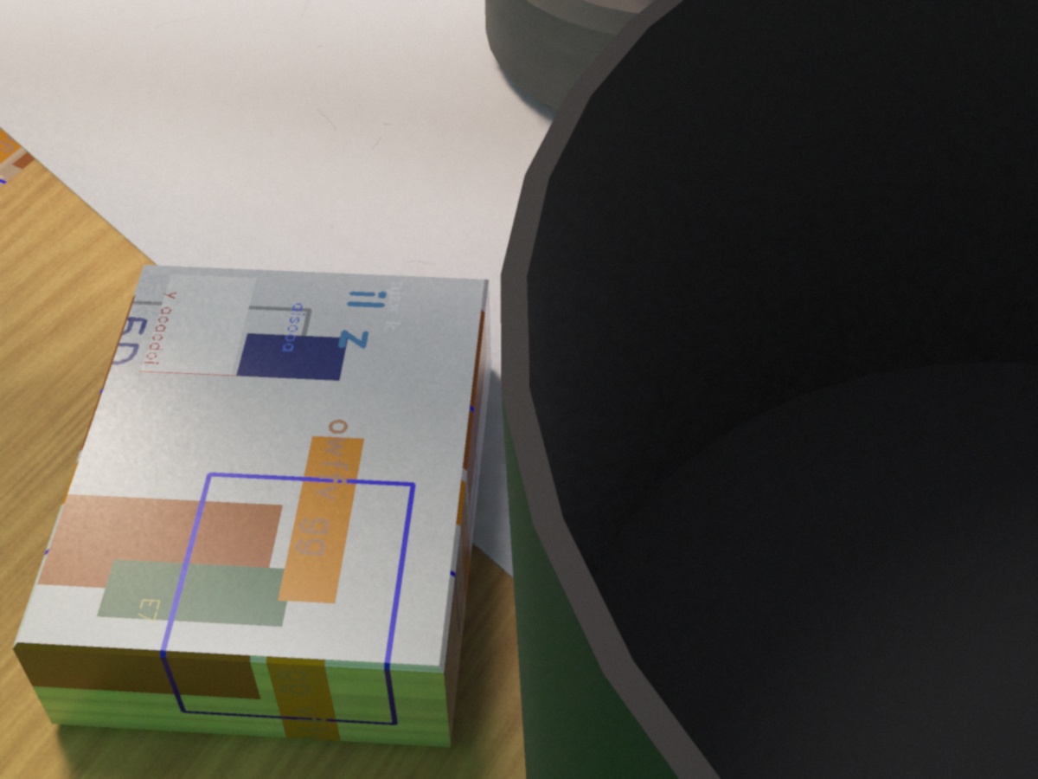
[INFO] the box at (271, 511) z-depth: 0.25 m.
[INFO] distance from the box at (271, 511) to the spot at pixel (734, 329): 0.09 m.
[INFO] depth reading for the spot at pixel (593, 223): 0.20 m.
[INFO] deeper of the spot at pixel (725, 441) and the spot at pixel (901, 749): The spot at pixel (725, 441).
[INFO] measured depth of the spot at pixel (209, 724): 0.25 m.
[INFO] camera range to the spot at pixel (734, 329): 0.27 m.
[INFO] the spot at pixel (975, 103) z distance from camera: 0.25 m.
